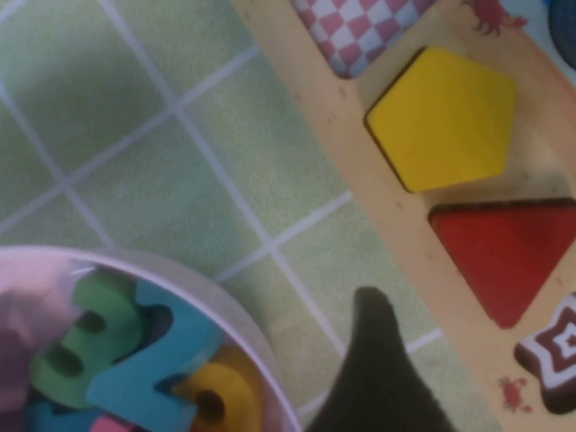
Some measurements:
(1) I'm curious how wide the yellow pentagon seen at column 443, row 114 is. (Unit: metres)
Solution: 0.036
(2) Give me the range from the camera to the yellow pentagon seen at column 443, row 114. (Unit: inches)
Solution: 5.7
